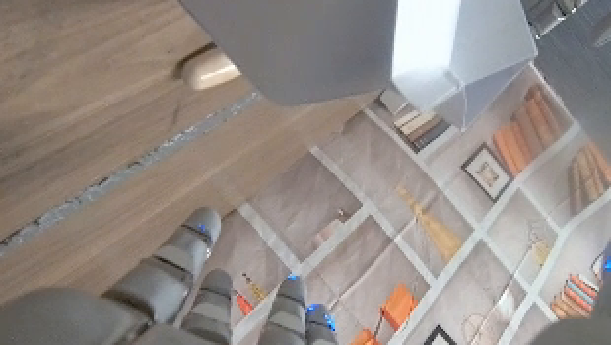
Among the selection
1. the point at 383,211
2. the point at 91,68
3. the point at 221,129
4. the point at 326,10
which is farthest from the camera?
the point at 383,211

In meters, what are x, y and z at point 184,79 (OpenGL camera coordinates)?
(-0.067, 0.046, -0.263)

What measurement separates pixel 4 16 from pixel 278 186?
1.626ft

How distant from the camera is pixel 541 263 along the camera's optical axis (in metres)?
0.776

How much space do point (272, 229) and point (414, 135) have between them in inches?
13.76

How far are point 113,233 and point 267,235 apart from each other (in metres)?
0.269

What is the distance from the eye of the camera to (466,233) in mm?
741

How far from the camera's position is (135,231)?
38.6 centimetres

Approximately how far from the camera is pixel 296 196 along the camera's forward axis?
0.651 meters

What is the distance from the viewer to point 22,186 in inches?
9.02

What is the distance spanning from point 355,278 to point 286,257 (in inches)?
4.14

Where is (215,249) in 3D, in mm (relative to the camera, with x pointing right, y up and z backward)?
(-113, -93, -564)

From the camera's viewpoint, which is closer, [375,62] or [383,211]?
[375,62]

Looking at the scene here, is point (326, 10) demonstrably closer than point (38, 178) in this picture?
Yes

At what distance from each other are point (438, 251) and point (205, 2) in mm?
615

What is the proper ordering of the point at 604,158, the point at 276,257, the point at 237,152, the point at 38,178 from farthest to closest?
the point at 604,158, the point at 276,257, the point at 237,152, the point at 38,178

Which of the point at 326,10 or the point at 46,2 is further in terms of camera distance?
the point at 46,2

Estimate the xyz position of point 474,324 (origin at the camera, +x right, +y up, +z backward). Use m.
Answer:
(0.266, -0.221, -0.651)

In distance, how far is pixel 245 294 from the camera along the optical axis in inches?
21.57

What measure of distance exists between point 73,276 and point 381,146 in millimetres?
532

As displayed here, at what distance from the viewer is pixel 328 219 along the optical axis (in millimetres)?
650

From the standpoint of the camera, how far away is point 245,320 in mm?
531

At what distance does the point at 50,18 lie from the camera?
0.579 feet
